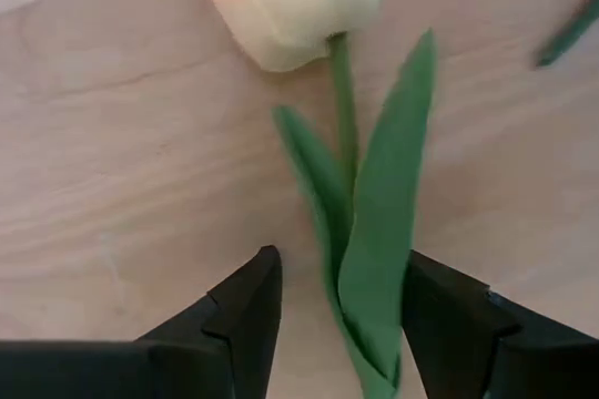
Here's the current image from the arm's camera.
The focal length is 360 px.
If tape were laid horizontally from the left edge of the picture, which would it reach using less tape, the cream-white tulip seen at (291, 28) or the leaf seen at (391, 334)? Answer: the cream-white tulip
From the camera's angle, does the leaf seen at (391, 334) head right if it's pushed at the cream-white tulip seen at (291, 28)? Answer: no
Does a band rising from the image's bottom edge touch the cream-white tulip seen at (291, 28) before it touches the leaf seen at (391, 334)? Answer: no
